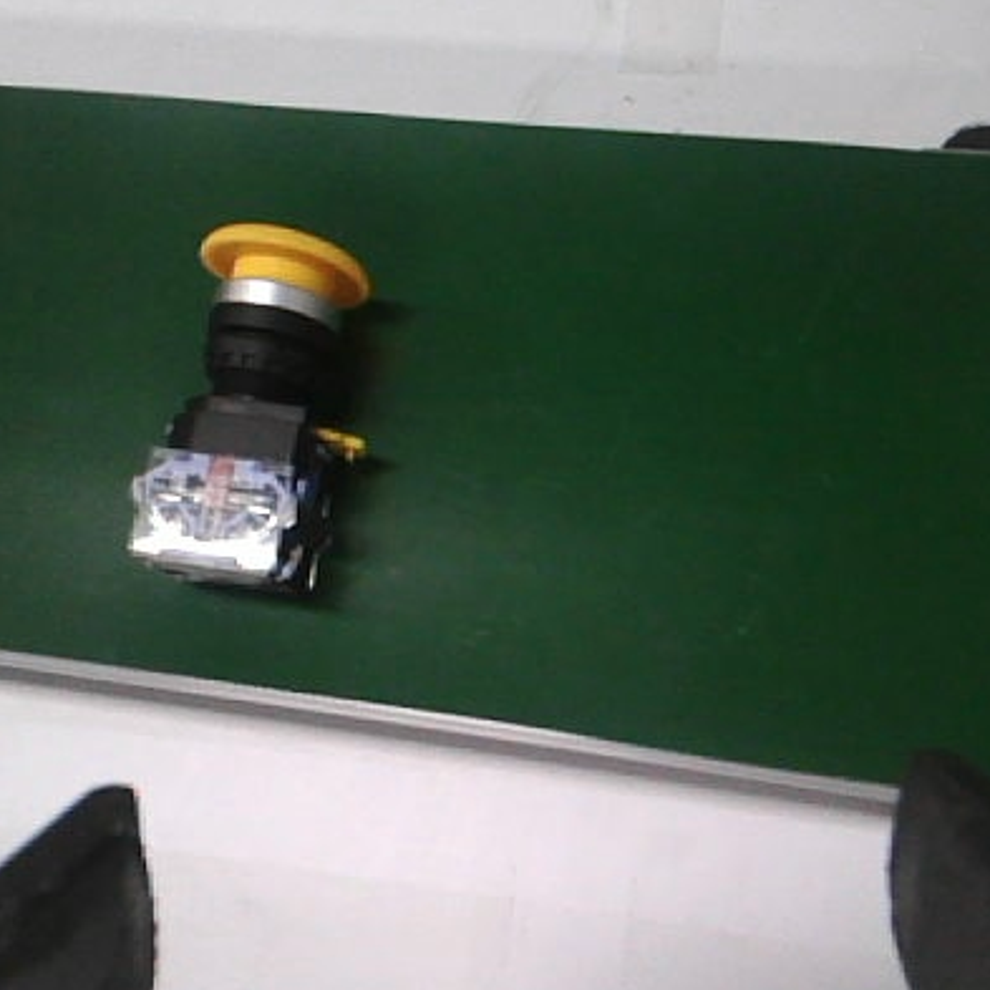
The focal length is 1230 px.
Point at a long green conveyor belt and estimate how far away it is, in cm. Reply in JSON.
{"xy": [822, 459], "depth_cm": 27.1}
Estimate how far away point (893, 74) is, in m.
0.371
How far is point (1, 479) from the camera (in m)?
0.291
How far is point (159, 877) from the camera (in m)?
0.330
